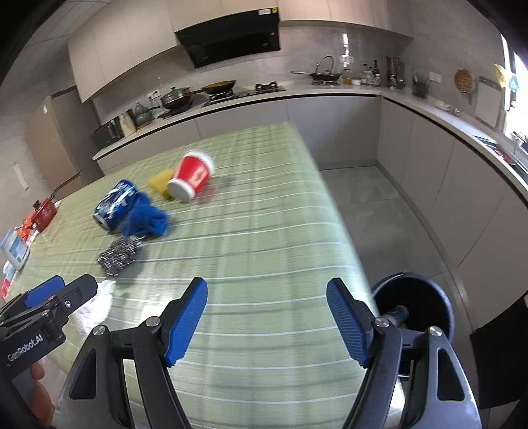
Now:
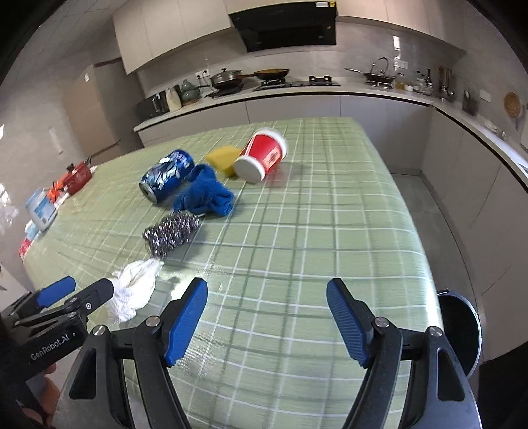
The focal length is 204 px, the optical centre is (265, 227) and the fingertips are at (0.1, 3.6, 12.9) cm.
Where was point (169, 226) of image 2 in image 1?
[116, 250]
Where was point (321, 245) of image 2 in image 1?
[240, 249]
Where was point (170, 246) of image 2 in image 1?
[119, 267]
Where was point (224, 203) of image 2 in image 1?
[159, 224]
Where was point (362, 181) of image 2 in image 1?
[283, 184]
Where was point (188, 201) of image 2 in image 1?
[131, 226]
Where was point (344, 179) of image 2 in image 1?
[266, 184]
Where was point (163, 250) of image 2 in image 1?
[114, 271]
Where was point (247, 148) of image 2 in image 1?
[176, 171]
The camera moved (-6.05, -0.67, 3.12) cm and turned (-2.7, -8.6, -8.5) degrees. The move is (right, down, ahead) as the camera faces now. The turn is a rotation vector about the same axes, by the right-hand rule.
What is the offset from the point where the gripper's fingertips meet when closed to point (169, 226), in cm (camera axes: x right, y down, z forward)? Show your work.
Same point in image 1: (116, 250)
Lens distortion: too large to triangulate
Estimated depth: about 23.6 cm
Right of the camera: about -12.1 cm
Down from the camera: about -0.1 cm
Offset = (right, down, depth) - fingertips = (-12.1, -0.1, 23.6) - (0.1, 3.6, 12.9) = (-12.2, -3.7, 10.7) cm
Would the fingertips close on that exact spot? no
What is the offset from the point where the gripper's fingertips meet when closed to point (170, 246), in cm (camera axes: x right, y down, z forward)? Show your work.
Same point in image 1: (119, 267)
Lens distortion: too large to triangulate
Estimated depth: about 23.7 cm
Right of the camera: about -12.1 cm
Down from the camera: about 2.5 cm
Offset = (right, down, depth) - fingertips = (-12.1, 2.5, 23.7) - (0.1, 3.6, 12.9) = (-12.2, -1.1, 10.8) cm
Would the fingertips close on that exact spot? no
